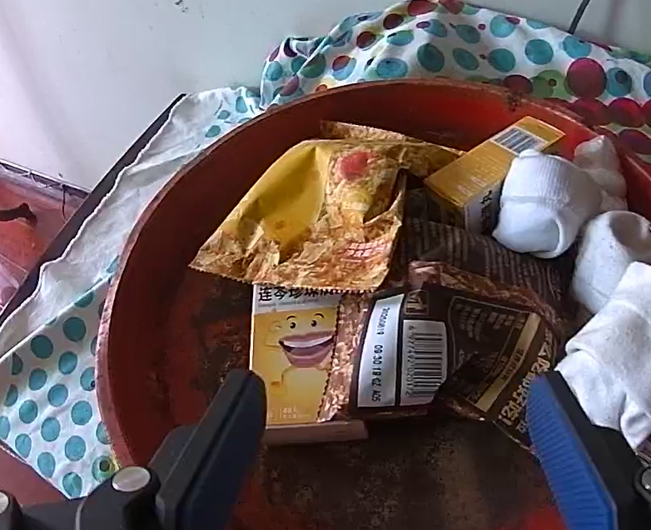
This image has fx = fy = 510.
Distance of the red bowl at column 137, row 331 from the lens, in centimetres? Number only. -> 27.0
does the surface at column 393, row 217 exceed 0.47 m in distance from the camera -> no
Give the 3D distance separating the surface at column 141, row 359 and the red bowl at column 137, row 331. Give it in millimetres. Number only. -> 16
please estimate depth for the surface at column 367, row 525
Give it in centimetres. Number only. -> 21.0
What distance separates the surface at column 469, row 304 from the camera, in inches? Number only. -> 8.3
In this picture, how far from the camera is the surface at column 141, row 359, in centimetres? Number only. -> 26.6
